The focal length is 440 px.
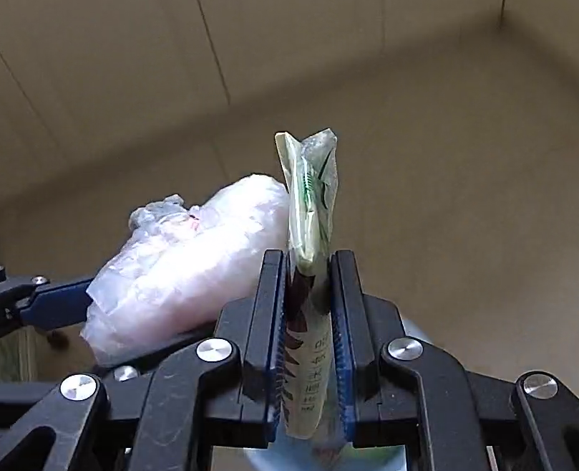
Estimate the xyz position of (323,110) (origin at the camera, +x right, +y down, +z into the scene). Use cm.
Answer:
(8.4, -30.5, 104.6)

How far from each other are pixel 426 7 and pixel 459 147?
0.394 metres

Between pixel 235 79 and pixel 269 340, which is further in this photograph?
pixel 235 79

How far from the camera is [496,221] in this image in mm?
822

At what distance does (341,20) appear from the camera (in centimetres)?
94.3

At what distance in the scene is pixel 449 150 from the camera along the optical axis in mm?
932

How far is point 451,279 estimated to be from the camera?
2.567 ft

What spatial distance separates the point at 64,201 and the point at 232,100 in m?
0.506

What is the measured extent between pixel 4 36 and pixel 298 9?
0.642 meters

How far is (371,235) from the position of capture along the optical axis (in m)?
0.859

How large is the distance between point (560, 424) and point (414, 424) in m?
0.026

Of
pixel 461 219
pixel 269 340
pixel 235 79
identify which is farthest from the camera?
pixel 235 79

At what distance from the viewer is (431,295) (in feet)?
2.542

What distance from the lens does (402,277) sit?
0.802m

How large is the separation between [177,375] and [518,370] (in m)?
0.748

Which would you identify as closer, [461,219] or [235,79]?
[461,219]

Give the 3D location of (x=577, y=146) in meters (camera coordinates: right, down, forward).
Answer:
(0.682, -0.180, 0.867)

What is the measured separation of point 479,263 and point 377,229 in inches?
8.44

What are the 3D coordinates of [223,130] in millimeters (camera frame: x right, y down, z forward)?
(-164, -255, 1061)

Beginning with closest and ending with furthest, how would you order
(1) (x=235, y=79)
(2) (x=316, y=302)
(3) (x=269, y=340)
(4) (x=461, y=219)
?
(3) (x=269, y=340), (2) (x=316, y=302), (4) (x=461, y=219), (1) (x=235, y=79)

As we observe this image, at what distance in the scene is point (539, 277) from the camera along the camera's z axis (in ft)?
2.433

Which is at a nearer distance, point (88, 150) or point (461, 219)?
point (461, 219)

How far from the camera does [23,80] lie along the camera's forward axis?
2.531 ft
